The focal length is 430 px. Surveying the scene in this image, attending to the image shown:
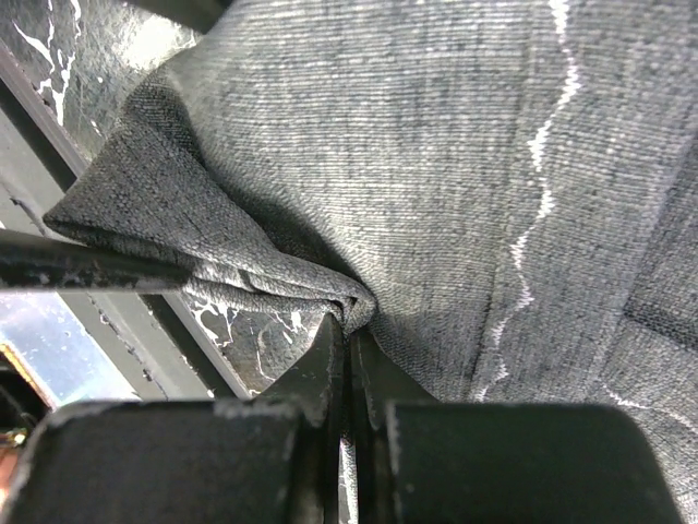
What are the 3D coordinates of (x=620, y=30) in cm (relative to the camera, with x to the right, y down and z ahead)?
(4.3, -3.8, 6.8)

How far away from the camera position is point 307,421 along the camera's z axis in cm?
4.0

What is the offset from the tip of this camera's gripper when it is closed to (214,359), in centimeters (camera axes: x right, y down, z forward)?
(-8.0, 3.5, 10.1)

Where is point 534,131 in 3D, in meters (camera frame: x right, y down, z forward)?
(0.034, -0.025, 0.080)

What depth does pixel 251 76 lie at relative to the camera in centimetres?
9.5

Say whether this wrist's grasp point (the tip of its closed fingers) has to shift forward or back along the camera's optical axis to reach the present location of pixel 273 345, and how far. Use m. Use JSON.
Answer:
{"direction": "forward", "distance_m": 0.049}

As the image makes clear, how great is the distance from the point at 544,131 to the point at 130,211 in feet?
0.307

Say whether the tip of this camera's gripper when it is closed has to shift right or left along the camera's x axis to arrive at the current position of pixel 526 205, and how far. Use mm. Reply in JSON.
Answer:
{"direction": "right", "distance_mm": 38}

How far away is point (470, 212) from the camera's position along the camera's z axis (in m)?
0.094

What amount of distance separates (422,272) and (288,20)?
6.3 centimetres

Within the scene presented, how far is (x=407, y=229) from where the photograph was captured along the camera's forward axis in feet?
0.330

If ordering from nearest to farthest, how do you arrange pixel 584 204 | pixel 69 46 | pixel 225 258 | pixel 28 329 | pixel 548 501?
pixel 548 501
pixel 584 204
pixel 225 258
pixel 69 46
pixel 28 329

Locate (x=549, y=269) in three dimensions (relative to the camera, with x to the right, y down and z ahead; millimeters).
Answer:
(44, 1, 96)

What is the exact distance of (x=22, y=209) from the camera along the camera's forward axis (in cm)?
27.0

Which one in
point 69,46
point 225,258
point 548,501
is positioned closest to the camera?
point 548,501

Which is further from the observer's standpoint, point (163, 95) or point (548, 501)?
point (163, 95)

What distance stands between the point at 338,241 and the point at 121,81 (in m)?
0.115

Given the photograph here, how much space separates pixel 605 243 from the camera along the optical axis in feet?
0.287

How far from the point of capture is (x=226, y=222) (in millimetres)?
110

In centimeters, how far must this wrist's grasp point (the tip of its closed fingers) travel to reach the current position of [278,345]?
5.9

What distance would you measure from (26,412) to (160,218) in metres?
0.932

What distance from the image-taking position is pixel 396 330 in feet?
0.394

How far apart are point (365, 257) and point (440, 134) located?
0.118ft

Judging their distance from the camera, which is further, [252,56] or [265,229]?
[265,229]

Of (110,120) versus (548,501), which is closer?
(548,501)

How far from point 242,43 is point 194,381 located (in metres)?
0.229

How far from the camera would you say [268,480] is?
32 millimetres
